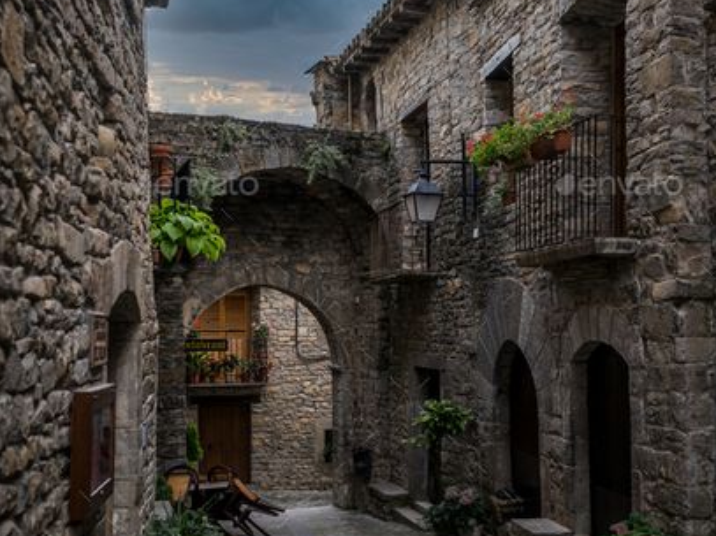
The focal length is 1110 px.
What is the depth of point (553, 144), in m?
8.734
